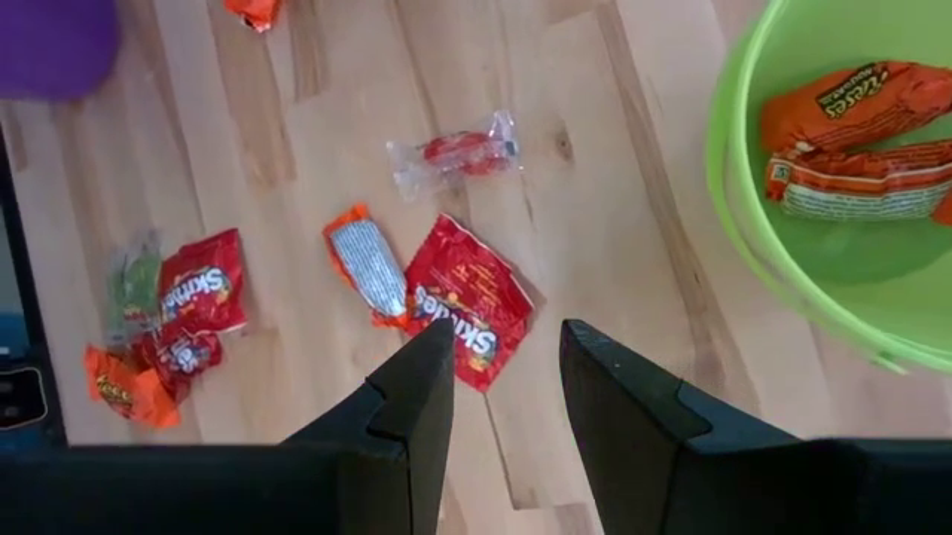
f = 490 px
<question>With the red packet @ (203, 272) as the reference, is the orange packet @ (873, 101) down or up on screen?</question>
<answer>up</answer>
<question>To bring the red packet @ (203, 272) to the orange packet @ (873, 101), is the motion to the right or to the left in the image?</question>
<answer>right</answer>
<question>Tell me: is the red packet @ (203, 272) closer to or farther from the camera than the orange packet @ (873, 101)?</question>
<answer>farther</answer>
